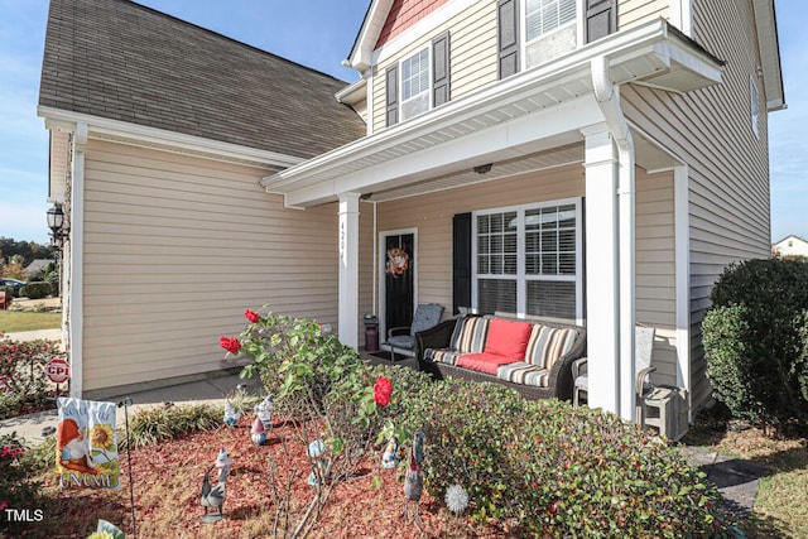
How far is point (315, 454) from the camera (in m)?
2.722
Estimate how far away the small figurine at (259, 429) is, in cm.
340.0
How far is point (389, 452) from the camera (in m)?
2.782
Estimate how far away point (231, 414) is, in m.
3.805
